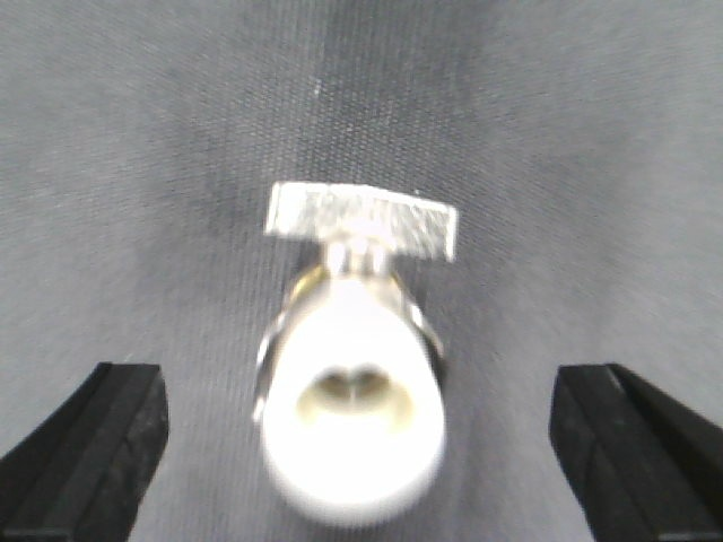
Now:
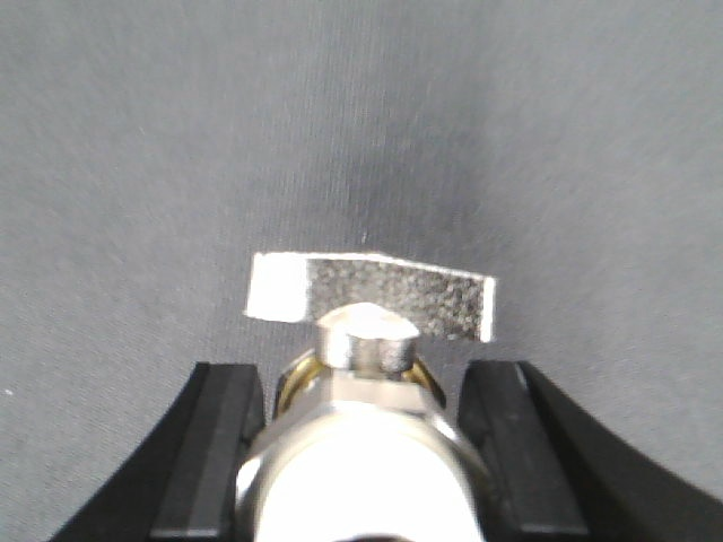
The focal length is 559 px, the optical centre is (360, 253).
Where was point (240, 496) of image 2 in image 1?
moved
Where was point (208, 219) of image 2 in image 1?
[84, 47]
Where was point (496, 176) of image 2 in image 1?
[510, 0]
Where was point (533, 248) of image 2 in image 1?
[549, 111]
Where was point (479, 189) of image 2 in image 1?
[484, 18]
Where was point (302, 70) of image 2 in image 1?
out of view
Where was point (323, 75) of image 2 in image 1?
out of view
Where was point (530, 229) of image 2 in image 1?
[548, 83]
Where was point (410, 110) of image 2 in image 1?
out of view
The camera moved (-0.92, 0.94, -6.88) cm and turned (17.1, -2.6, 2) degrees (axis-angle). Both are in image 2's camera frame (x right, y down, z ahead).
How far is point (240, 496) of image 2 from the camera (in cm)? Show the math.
In image 1: it moved, so can't triangulate
Depth by eye ≈ 8.2 cm
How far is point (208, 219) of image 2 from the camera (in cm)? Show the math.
In image 1: (84, 47)
Lens distortion: small
Without the rotation = (84, 47) rotated by (-17.1, 2.6, -2) degrees = (126, 233)
Parallax in x = 126 − 208 = -82 px
Pixels from centre = 126 − 360 = -234 px
Depth = (focal length × move right − pixels from centre × move ahead) / parallax = (559 × (-0.92) − (-234) × (-6.88)) / (-82) = (-514.28 − 1609.92) / (-82) = -2124.2 / (-82) = 25.9 cm
